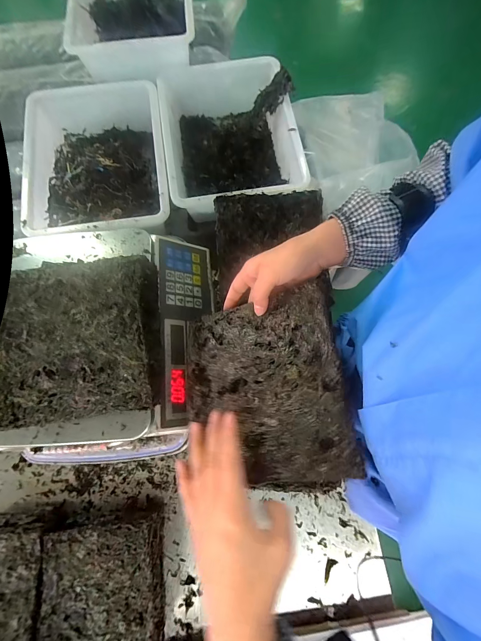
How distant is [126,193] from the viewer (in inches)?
24.02

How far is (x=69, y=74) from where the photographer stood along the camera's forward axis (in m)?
0.765

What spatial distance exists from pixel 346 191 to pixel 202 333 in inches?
33.34

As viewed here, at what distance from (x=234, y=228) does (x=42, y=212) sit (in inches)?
16.52

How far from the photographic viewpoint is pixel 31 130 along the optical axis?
61.1 cm

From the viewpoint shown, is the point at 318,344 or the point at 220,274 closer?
the point at 318,344

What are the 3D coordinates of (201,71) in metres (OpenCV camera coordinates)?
(-0.087, -0.560, 0.657)

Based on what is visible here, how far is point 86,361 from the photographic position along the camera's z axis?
35.2cm

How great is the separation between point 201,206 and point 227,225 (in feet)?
0.480

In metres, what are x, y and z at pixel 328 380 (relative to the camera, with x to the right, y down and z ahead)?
(0.089, 0.061, 0.295)

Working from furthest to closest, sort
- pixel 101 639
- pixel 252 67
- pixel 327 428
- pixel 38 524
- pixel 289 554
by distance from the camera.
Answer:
pixel 252 67 > pixel 38 524 > pixel 101 639 > pixel 327 428 > pixel 289 554

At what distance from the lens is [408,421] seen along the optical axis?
0.686 ft

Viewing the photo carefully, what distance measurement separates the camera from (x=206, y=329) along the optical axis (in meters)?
0.375

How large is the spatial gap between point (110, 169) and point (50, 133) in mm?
210

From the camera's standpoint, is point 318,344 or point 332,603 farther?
point 332,603

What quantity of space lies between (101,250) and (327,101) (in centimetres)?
108.8

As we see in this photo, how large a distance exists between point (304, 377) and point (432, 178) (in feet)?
0.802

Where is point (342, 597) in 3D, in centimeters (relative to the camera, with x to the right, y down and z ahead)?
(19.7, 53.3, 56.3)

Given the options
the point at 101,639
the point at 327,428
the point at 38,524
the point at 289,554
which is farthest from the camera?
the point at 38,524

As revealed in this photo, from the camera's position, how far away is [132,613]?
0.478m

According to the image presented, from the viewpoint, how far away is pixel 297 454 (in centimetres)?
28.6

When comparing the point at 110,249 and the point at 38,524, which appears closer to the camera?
the point at 110,249

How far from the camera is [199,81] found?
67.8cm
